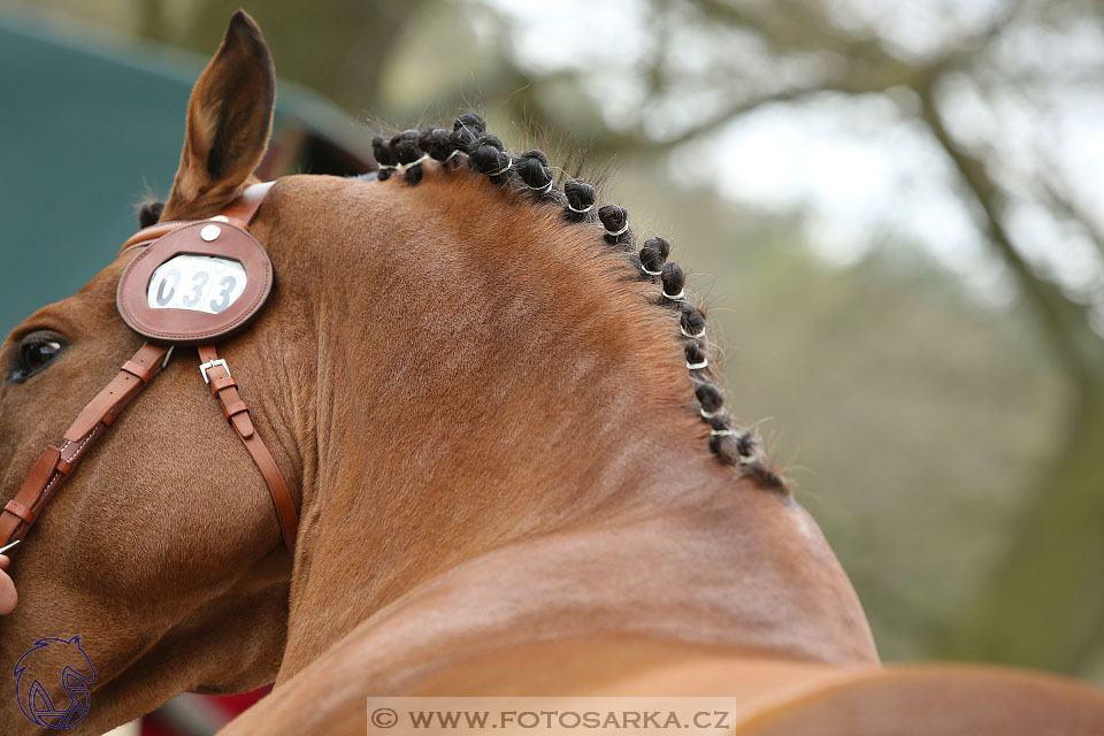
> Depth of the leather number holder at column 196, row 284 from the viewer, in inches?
43.4 in
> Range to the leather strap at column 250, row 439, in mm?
1068 mm
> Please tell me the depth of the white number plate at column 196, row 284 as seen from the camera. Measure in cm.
110.2 cm
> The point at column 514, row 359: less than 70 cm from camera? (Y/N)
N
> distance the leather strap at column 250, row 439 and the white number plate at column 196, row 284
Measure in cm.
12.7 cm
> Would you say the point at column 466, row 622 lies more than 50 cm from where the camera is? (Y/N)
Y
